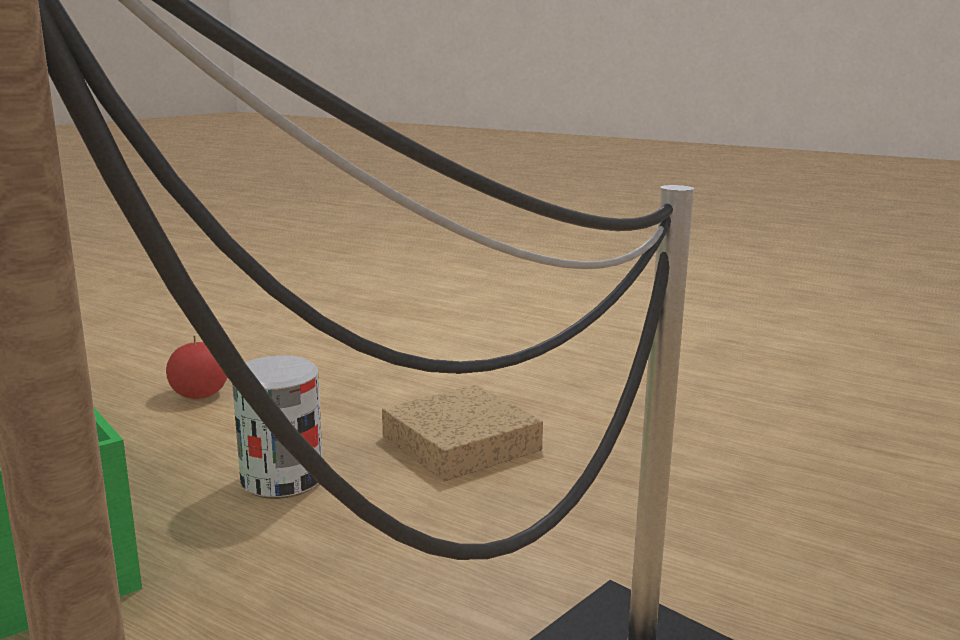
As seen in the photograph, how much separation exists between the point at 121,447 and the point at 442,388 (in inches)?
18.05

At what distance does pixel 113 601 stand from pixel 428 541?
0.465 feet

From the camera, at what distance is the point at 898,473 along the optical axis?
818 millimetres

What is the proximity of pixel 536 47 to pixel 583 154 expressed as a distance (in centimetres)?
93.7

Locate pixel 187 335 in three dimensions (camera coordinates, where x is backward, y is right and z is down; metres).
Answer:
(-1.183, -0.399, 0.021)

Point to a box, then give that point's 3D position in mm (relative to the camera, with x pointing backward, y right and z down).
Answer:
(461,431), at (-823, -18, 106)

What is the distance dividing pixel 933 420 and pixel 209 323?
888 millimetres

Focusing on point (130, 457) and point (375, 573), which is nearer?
point (375, 573)

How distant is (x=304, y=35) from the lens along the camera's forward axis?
14.988 feet

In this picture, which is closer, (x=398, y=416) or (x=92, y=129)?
(x=92, y=129)

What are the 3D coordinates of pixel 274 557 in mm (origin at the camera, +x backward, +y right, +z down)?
(-675, -160, 185)

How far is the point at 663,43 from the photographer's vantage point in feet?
11.715

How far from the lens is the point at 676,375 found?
0.490 meters

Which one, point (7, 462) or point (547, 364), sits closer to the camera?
point (7, 462)

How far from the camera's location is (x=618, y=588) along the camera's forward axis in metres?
0.616

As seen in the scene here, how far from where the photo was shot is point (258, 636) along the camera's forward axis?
585mm

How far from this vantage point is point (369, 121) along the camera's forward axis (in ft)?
0.970

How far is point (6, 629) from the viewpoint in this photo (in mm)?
581
